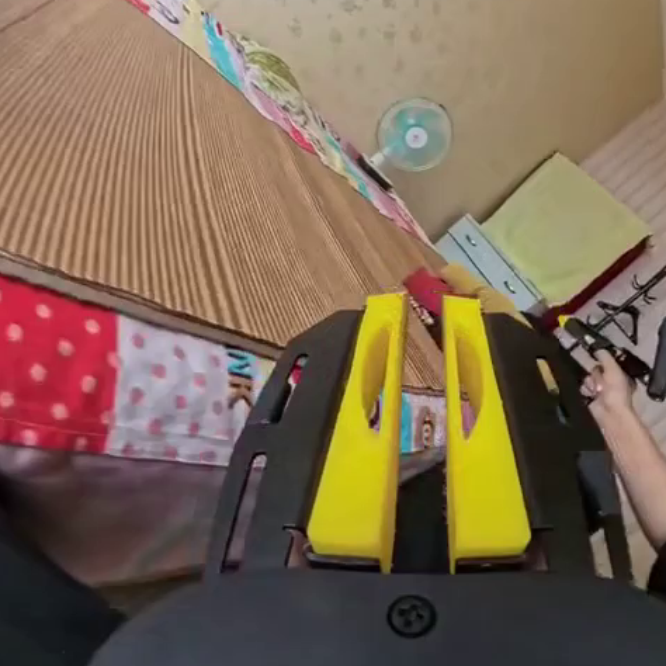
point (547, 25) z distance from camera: 165 cm
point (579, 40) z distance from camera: 175 cm
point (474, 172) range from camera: 242 cm
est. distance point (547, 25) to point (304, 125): 171 cm
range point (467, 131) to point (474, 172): 35 cm
